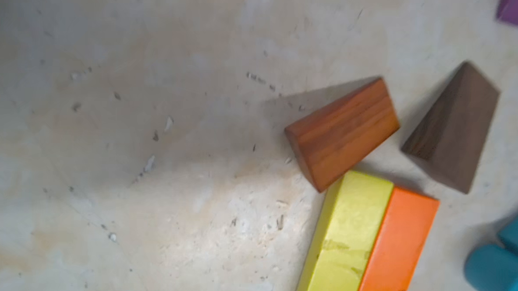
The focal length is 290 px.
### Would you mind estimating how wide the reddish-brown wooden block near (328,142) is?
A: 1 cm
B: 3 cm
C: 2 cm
B: 3 cm

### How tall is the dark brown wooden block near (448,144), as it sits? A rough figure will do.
2 cm

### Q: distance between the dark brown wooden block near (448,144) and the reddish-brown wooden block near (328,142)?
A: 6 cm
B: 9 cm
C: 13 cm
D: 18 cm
A: 6 cm

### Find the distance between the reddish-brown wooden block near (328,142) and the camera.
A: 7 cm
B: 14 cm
B: 14 cm

